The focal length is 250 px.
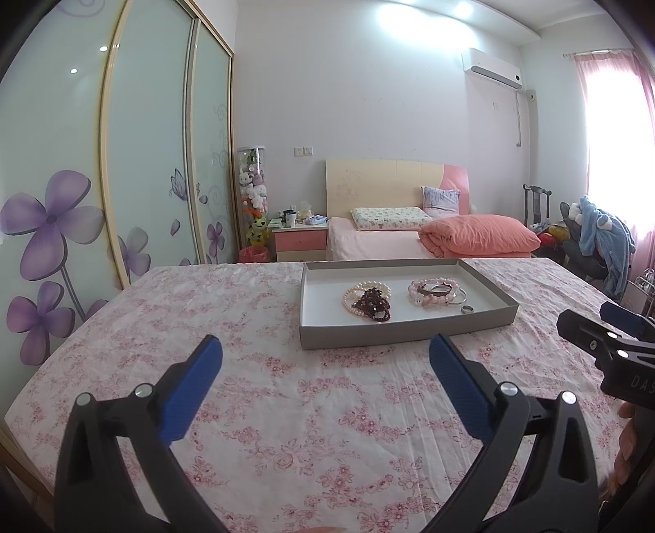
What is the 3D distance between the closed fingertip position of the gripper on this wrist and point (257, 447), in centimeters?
13.8

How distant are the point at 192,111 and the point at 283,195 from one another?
1.207 m

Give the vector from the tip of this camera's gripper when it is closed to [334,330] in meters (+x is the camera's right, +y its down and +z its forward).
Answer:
(0.009, 0.038, 0.153)

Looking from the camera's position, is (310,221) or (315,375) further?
(310,221)

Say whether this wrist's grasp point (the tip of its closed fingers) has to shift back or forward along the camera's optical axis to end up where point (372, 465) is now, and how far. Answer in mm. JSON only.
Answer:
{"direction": "forward", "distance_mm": 22}

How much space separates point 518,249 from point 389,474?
4.944 ft

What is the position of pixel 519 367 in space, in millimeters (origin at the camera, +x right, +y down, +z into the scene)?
(238, 123, 224)

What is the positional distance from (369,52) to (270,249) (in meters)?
2.209

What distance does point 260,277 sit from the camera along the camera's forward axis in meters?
0.500

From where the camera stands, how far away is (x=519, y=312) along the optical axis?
0.329m

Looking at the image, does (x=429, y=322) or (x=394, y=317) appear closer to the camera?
(x=429, y=322)

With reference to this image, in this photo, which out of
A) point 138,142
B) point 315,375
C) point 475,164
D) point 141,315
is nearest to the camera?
point 315,375

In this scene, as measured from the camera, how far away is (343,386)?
0.238 metres

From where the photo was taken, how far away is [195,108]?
4.218 feet

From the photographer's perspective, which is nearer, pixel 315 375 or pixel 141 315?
pixel 315 375

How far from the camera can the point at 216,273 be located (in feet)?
1.704

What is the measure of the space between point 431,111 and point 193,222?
2.381 metres

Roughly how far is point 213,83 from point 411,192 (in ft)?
6.706

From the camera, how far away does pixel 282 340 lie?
0.314 meters

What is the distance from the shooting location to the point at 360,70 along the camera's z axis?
1859 mm

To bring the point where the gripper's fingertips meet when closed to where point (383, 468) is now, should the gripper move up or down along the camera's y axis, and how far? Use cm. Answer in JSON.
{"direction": "down", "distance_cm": 12.5}

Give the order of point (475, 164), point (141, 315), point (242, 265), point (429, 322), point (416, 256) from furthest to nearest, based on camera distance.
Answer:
point (475, 164), point (416, 256), point (242, 265), point (141, 315), point (429, 322)

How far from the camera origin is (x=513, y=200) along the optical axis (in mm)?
2386

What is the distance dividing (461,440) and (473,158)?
2855mm

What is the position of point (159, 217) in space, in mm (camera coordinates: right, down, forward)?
(-873, -260, 1090)

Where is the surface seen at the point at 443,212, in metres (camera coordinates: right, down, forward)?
(1.083, -0.511, 2.124)

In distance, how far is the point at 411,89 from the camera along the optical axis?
1.934 metres
